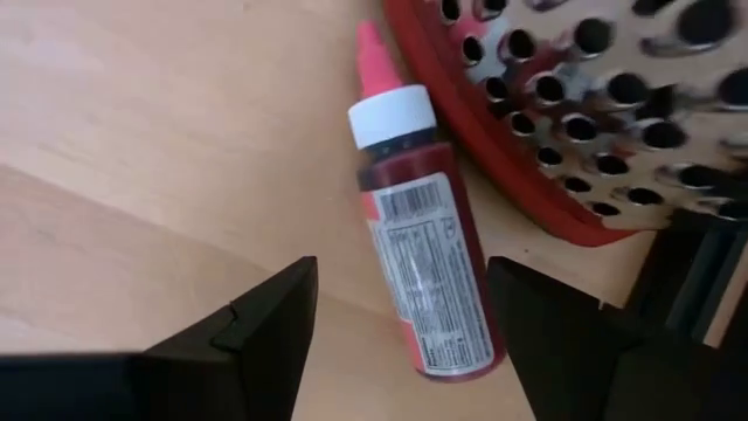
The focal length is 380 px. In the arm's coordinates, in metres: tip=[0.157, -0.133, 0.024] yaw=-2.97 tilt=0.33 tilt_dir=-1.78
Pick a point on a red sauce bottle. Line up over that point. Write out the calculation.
Red sauce bottle: at (423, 275)
Going straight down, the gripper lands at: (401, 265)
Error right in the picture ≈ 0.007 m
Error up in the picture ≈ -0.003 m
Picture right, in the arm's axes = (cos(yaw), sin(yaw)) = (cos(-2.97), sin(-2.97)) = (-0.985, -0.171)
Picture up, in the arm's axes = (-sin(yaw), cos(yaw)) = (0.171, -0.985)
Move = error right * picture right + error up * picture up = 0.007 * (-0.985, -0.171) + (-0.003) * (0.171, -0.985) = (-0.007, 0.002) m
Target = tip + move = (0.157, -0.133) + (-0.007, 0.002) = (0.150, -0.131) m
Distance to move = sqrt((-0.007)^2 + 0.002^2) = 0.007 m
Lined up before the move (within 0.02 m)? 0.007 < 0.02, so yes
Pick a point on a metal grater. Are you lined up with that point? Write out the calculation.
Metal grater: at (584, 105)
Going straight down, the gripper lands at: (401, 265)
Error right in the picture ≈ 0.040 m
Error up in the picture ≈ 0.044 m
Picture right, in the arm's axes = (cos(yaw), sin(yaw)) = (cos(-2.97), sin(-2.97)) = (-0.985, -0.171)
Picture up, in the arm's axes = (-sin(yaw), cos(yaw)) = (0.171, -0.985)
Move = error right * picture right + error up * picture up = 0.040 * (-0.985, -0.171) + 0.044 * (0.171, -0.985) = (-0.032, -0.050) m
Target = tip + move = (0.157, -0.133) + (-0.032, -0.050) = (0.125, -0.183) m
Distance to move = sqrt((-0.032)^2 + (-0.050)^2) = 0.059 m
Lined up (within 0.02 m)? 0.059 >= 0.02, so no
